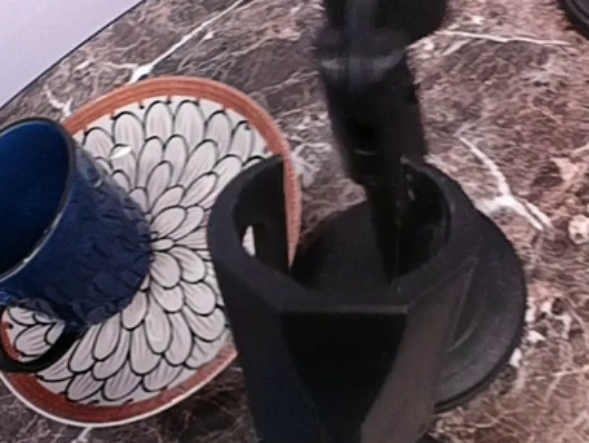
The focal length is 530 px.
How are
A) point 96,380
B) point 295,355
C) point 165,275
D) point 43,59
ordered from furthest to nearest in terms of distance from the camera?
point 43,59, point 165,275, point 96,380, point 295,355

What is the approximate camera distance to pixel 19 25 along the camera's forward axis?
0.40 metres

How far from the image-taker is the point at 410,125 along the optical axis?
0.418ft

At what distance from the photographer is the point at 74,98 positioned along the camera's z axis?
1.281 ft

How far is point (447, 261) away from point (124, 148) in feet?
0.97

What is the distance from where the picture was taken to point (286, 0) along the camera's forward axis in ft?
1.23

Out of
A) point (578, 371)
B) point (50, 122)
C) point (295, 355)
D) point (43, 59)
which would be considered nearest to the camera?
point (295, 355)

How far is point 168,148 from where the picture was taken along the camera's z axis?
1.048ft

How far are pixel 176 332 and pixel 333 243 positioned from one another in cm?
9.3

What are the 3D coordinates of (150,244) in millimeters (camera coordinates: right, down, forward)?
(-80, 12, 287)

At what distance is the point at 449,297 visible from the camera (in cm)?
6.8

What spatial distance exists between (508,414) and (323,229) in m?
0.13

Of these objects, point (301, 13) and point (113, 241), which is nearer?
point (113, 241)

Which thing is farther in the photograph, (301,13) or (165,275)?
(301,13)

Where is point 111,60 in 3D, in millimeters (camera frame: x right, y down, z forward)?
(-148, -129, 398)

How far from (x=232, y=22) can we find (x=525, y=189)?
24.5 centimetres

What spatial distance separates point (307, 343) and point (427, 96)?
0.27 metres

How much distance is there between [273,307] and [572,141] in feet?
0.86

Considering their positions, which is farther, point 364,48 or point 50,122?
point 50,122

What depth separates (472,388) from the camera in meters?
0.21

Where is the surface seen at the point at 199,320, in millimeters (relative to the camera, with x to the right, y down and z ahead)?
(-48, 50, 264)

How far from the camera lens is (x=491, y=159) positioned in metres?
0.27

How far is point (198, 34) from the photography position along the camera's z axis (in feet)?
1.25
